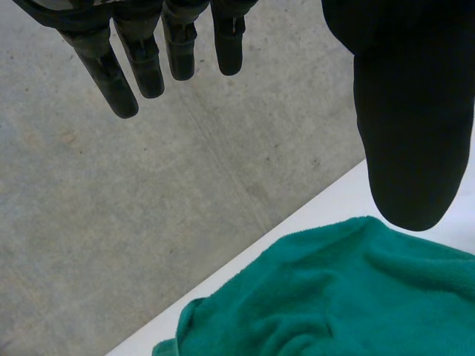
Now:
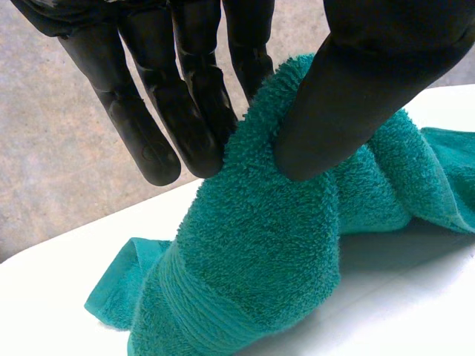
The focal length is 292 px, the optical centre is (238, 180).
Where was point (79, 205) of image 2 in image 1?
[116, 319]
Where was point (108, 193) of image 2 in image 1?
[143, 299]
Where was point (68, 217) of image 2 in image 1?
[106, 336]
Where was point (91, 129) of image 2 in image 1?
[115, 237]
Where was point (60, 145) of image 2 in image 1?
[86, 262]
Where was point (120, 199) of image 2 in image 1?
[157, 302]
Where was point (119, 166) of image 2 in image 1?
[150, 267]
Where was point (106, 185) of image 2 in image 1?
[140, 291]
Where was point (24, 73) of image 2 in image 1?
[39, 199]
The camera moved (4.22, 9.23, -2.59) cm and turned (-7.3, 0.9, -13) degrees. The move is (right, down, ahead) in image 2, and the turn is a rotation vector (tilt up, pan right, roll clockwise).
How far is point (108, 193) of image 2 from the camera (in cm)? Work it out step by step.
Same point in image 1: (143, 299)
Lens distortion: small
Without the rotation = (143, 299) rotated by (7.3, -0.9, 13) degrees = (122, 235)
Parallax in y = 235 − 193 = 42 px
Pixels from centre = 235 − 180 = 55 px
Depth = (focal length × move down − pixels from centre × move ahead) ÷ parallax = (292 × 9.23 − 55 × (-2.59)) ÷ 42 = (2695.16 − (-142.45)) ÷ 42 = 2837.61 ÷ 42 = 67.6 cm
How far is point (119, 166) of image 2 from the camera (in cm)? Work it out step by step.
Same point in image 1: (150, 267)
Lens distortion: small
Without the rotation = (150, 267) rotated by (7.3, -0.9, 13) degrees = (134, 207)
Parallax in y = 207 − 166 = 41 px
Pixels from centre = 207 − 180 = 27 px
Depth = (focal length × move down − pixels from centre × move ahead) ÷ parallax = (292 × 9.23 − 27 × (-2.59)) ÷ 41 = (2695.16 − (-69.93)) ÷ 41 = 2765.09 ÷ 41 = 67.4 cm
